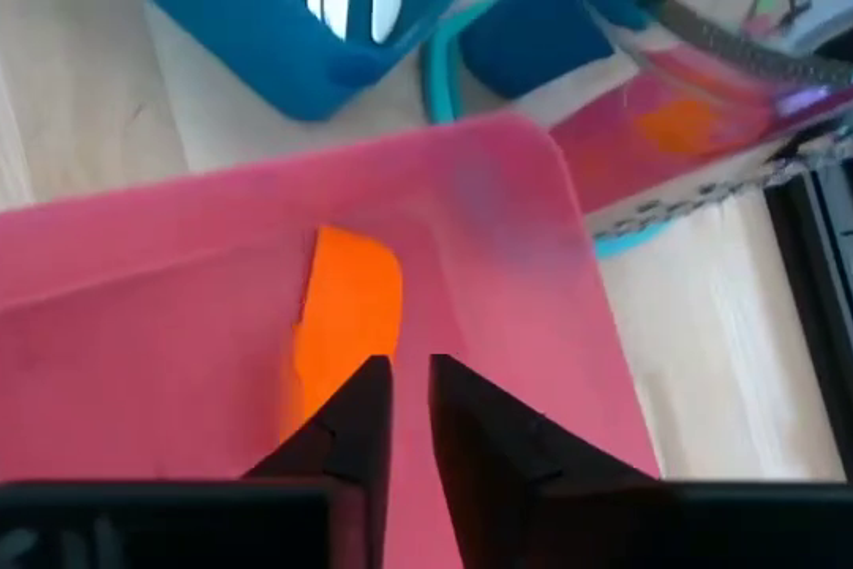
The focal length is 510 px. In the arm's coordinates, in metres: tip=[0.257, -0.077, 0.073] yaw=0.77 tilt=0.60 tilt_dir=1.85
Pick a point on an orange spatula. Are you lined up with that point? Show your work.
Orange spatula: at (356, 304)
Spot straight below the gripper: (321, 372)
Gap right in the image ≈ 0.013 m
Gap up in the image ≈ 0.025 m
Image right, in the arm's axes = (cos(yaw), sin(yaw)) = (cos(0.77), sin(0.77)) = (0.718, 0.696)
Image up, in the arm's axes = (-sin(yaw), cos(yaw)) = (-0.696, 0.718)
Move = gap right × image right + gap up × image up = 0.013 × (0.718, 0.696) + 0.025 × (-0.696, 0.718) = (-0.008, 0.027) m
Target = tip + move = (0.257, -0.077) + (-0.008, 0.027) = (0.249, -0.050) m
Distance to move = √((-0.008)² + 0.027²) = 0.028 m
Lined up (within 0.02 m)? 0.028 ≥ 0.02, so no
